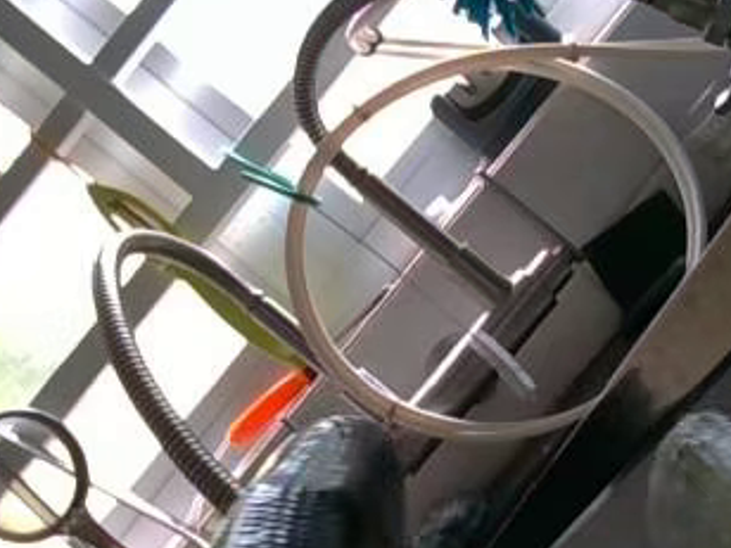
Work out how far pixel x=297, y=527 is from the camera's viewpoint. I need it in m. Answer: 0.069m
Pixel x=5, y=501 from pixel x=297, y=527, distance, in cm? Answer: 60.7cm
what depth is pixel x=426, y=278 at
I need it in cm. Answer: 58.1cm
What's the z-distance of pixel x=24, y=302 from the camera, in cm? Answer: 64.0cm
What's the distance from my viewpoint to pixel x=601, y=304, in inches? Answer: 22.3in
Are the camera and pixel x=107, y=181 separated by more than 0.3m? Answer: yes
